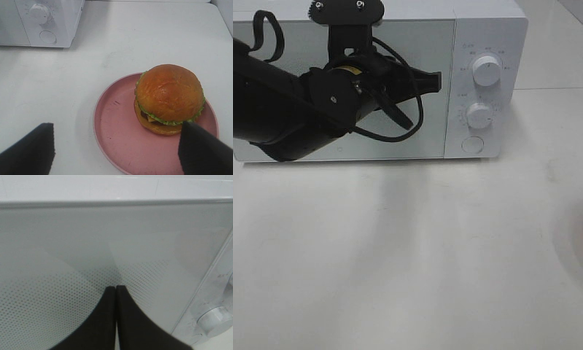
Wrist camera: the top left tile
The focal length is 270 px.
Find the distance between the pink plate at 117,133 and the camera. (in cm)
39.0 cm

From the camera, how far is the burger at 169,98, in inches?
12.2 in

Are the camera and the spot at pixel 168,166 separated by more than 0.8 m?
no

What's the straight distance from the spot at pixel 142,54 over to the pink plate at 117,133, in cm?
19.3 cm

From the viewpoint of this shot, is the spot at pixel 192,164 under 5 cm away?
no

